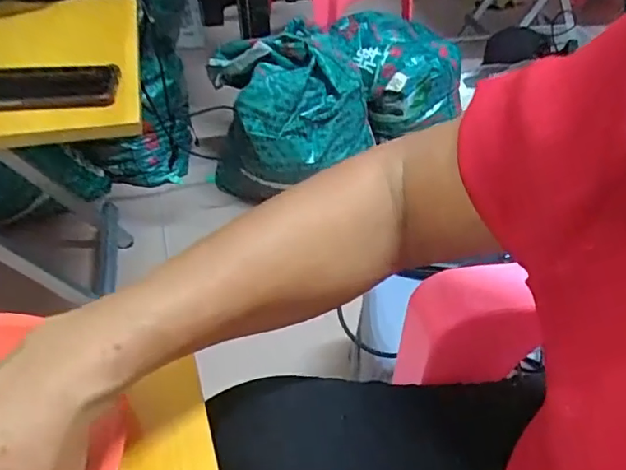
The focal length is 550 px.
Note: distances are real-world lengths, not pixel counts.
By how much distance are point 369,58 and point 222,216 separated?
0.465 meters

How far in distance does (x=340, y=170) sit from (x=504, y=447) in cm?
22.9

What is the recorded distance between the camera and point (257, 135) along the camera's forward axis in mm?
1058

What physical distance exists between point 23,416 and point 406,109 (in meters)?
1.122

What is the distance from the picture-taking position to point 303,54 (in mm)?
1054

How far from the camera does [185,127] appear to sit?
45.46 inches

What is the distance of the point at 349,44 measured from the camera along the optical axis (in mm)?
1217

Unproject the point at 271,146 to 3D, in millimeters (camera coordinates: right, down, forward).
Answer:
(-75, -170, 1071)

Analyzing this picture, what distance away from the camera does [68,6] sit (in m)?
0.758

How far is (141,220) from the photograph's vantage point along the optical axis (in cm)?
115.6

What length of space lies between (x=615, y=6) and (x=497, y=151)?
2087 millimetres

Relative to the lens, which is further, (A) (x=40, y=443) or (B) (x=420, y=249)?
(B) (x=420, y=249)

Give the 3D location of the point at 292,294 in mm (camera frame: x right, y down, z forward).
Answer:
(-10, 31, 292)

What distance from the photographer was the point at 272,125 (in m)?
1.045

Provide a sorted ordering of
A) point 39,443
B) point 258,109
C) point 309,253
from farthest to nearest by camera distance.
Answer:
1. point 258,109
2. point 309,253
3. point 39,443

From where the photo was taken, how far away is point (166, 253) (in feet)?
3.721

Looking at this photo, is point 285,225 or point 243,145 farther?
point 243,145

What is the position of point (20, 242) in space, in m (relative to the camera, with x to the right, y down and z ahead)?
(-0.494, 0.014, 1.007)

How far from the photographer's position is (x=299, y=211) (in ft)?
0.979

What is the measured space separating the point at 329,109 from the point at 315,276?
84.2 cm

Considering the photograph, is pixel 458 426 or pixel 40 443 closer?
pixel 40 443

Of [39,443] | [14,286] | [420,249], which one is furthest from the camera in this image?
[14,286]

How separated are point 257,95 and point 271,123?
5.4cm
